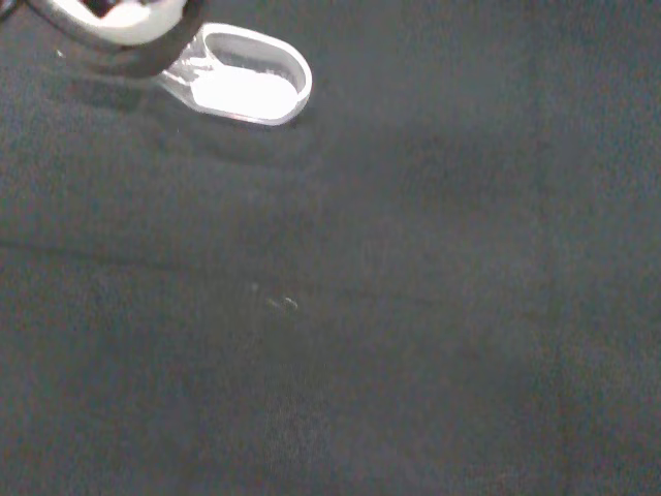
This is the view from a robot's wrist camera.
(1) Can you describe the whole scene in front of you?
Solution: I see a dark, nearly black surface with faint creases running across it and a few small pale marks near the middle. At the top left, a pale, rounded loop-shaped piece sticks out beside a dark and white curved part. The rest of the surface looks empty.
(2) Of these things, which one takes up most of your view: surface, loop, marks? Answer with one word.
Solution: Surface
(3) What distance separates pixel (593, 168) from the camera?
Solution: 30.0 cm
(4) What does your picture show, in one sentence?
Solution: It shows a mostly bare dark surface with a pale, rounded loop-shaped piece and a dark and white curved part at the upper left.
